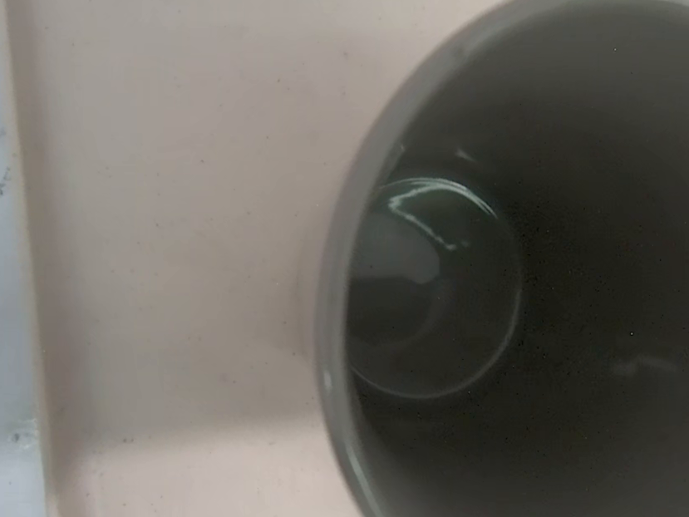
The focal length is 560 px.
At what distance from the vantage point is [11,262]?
6.65 inches

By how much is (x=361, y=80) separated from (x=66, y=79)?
83 mm

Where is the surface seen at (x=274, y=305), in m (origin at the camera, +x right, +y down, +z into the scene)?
(-0.020, 0.014, 0.174)

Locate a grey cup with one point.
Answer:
(597, 297)

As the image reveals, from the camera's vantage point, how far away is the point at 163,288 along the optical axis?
0.560 feet

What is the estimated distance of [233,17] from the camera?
173 mm

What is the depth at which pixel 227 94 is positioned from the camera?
6.80 inches

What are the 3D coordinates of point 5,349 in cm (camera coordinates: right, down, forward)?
(-9.6, 2.5, 16.9)

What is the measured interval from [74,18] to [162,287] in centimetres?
7.3

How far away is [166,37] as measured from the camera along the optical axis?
0.17 m

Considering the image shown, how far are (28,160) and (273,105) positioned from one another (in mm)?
69

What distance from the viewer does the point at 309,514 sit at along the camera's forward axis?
0.575 feet

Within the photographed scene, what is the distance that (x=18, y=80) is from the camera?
16.6 centimetres

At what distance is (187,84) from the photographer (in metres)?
0.17

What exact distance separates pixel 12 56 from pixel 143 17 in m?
0.04
